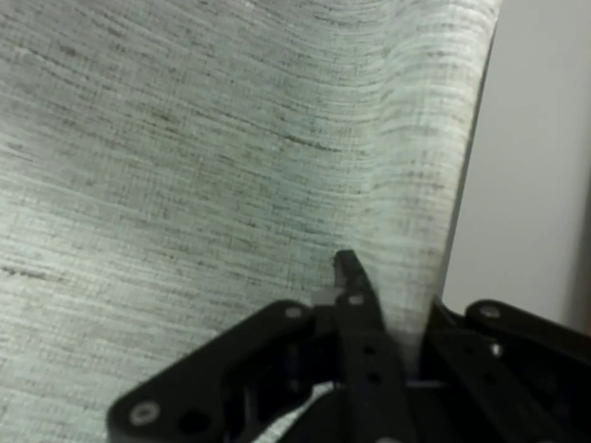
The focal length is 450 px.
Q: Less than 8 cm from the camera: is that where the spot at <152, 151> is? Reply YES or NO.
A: NO
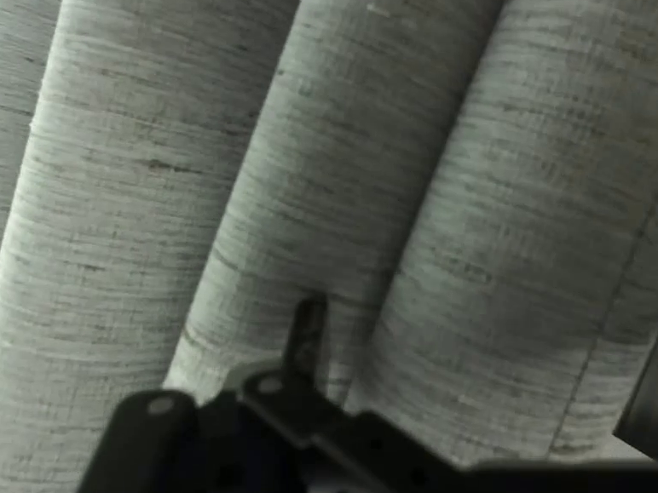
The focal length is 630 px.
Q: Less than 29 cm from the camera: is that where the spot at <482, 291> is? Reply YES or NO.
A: YES
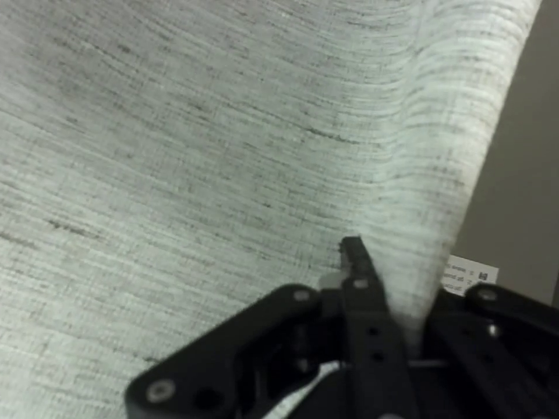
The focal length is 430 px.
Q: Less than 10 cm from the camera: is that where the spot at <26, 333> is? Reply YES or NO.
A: NO
